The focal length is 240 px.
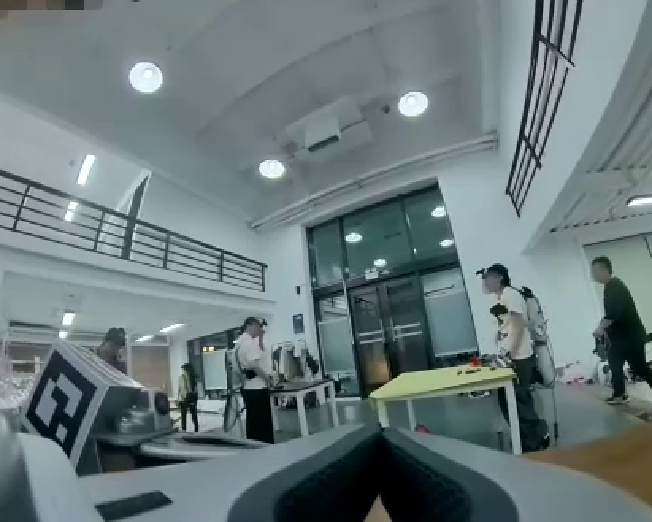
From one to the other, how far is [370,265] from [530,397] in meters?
4.12

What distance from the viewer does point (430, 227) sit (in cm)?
467.2

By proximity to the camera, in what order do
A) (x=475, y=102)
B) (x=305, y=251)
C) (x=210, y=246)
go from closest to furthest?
(x=475, y=102), (x=210, y=246), (x=305, y=251)

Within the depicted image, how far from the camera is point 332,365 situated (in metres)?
5.09

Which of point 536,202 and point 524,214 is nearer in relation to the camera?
point 536,202

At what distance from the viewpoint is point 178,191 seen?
194.01 inches

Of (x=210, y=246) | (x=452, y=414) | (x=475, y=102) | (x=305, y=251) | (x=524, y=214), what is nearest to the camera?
(x=452, y=414)

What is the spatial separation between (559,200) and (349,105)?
3650 mm

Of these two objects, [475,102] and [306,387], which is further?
[475,102]

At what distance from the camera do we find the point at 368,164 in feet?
17.22

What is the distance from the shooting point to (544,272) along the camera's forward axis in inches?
119.99

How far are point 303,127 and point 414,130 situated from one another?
7.020 feet

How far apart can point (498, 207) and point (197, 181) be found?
606.5 cm

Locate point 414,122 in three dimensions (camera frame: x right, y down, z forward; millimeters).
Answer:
(1587, -2774, 4329)

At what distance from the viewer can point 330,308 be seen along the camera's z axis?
548.6cm

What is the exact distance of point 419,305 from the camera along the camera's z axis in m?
4.37

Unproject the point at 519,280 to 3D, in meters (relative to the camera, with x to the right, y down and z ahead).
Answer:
(3.261, 0.198, 3.259)

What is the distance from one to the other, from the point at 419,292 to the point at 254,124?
178.91 inches

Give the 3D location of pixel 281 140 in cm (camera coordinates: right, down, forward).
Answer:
(-95.1, -244.2, 490.7)

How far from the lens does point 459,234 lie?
4.08 meters

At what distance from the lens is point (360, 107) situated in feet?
13.78

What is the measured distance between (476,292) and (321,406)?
12.390 ft

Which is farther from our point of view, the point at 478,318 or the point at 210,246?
the point at 210,246
